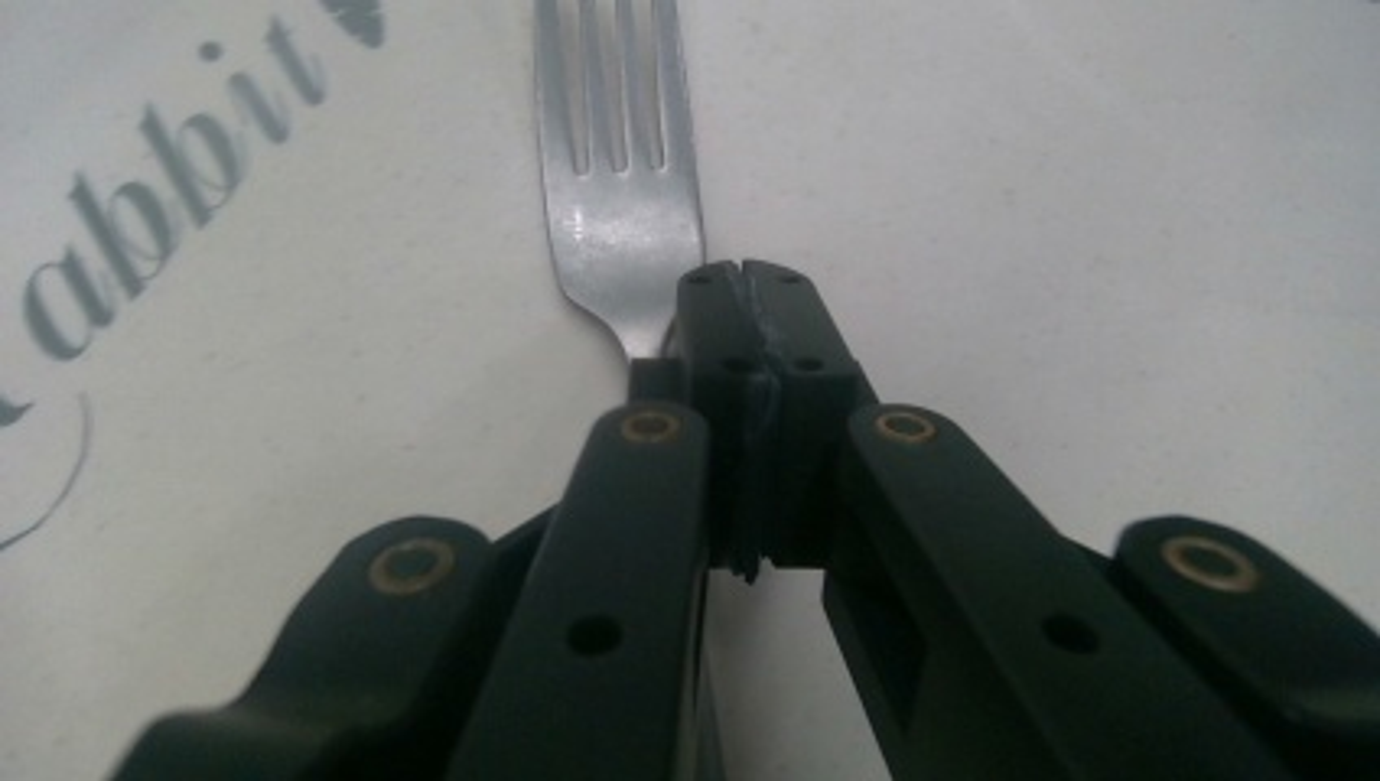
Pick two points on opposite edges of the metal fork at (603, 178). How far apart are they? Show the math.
Physical size ≈ 2.3 cm
Endpoints: (546, 184), (695, 169)
Size in the image = √((695 - 546)² + (184 - 169)²) = 150 px
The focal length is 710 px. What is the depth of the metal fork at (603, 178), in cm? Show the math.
Distance from the camera = focal length · physical size / size in the image = 710 · 2.3 / 150 = 10.9 cm
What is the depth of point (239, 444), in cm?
10.0
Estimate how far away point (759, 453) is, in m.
0.084
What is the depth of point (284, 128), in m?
0.103
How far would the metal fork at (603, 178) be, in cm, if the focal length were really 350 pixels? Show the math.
Distance from the camera = focal length · physical size / size in the image = 350 · 2.3 / 150 = 5.4 cm
